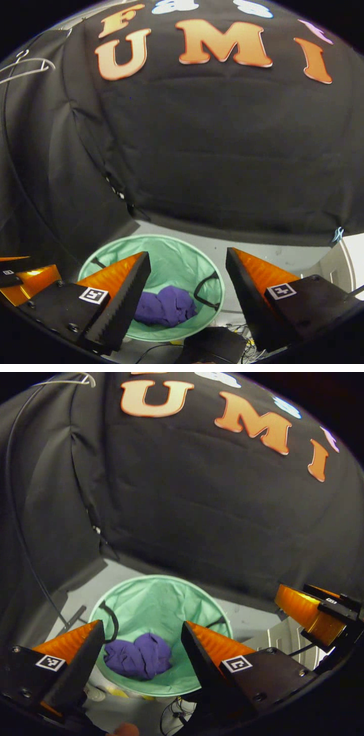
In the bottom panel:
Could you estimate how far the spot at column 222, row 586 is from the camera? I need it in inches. approx. 37.1 in
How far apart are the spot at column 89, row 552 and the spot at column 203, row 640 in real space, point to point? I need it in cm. approx. 91.4 cm
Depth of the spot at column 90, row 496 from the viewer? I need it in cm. approx. 67.3 cm
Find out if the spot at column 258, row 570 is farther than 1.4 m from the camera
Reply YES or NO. NO
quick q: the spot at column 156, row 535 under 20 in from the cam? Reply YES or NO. NO
